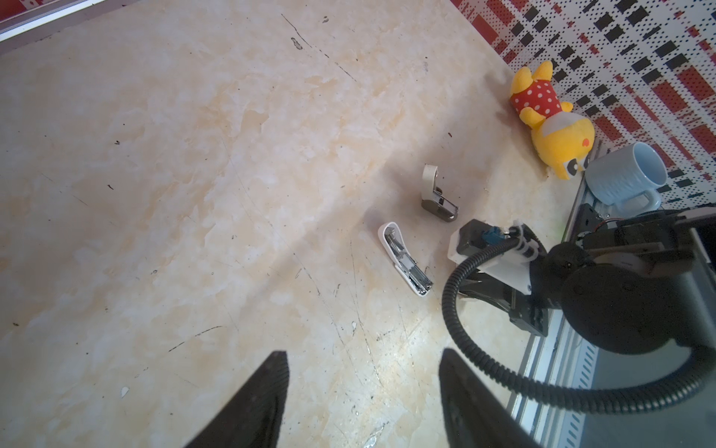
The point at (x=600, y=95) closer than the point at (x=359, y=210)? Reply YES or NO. NO
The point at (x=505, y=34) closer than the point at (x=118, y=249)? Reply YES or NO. NO
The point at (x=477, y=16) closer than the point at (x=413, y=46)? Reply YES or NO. NO
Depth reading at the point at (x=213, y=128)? About 31.2 cm
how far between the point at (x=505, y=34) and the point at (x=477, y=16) About 7.6 cm
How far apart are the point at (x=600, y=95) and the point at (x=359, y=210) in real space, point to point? About 62.3 cm
